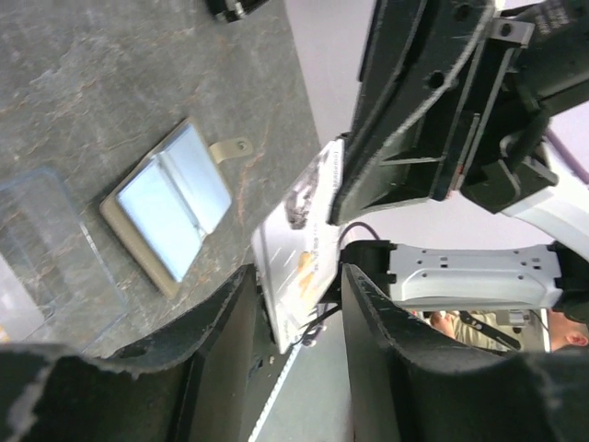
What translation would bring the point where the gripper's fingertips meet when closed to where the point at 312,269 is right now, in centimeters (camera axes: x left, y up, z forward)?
(-0.6, -0.2, 2.4)

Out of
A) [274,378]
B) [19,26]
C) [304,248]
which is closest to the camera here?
[304,248]

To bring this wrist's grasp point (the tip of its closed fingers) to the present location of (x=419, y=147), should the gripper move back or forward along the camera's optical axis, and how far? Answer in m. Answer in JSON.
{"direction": "forward", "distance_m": 0.062}

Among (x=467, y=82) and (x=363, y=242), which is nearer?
(x=467, y=82)

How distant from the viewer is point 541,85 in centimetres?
24.8

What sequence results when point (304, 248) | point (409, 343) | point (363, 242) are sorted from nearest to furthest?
1. point (409, 343)
2. point (304, 248)
3. point (363, 242)

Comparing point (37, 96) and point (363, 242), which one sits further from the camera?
point (363, 242)

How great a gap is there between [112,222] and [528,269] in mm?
440

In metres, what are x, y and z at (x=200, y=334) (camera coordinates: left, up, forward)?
(0.019, -0.023, 0.082)

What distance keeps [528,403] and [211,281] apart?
406 millimetres

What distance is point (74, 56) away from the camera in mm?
299

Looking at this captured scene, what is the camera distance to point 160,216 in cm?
34.5

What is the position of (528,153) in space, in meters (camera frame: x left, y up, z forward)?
(-0.172, 0.050, 0.288)

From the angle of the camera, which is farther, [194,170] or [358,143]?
[194,170]

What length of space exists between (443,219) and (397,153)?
0.65 metres

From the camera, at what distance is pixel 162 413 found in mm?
52

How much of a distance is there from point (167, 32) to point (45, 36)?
13.8cm

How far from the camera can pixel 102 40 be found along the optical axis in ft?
1.06

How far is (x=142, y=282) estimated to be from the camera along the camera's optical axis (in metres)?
0.34

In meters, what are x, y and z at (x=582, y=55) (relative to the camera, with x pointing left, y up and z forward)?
(-0.170, 0.098, 0.230)

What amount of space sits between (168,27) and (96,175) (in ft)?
0.61

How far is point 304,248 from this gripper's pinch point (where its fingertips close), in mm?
17

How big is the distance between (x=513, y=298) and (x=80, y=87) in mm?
486

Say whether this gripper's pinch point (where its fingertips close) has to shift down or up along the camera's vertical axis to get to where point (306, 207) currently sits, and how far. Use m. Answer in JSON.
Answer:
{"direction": "up", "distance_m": 0.024}

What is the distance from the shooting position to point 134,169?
33.5cm

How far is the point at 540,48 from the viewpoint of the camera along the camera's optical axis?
9.27 inches

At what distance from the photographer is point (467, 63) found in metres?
0.19
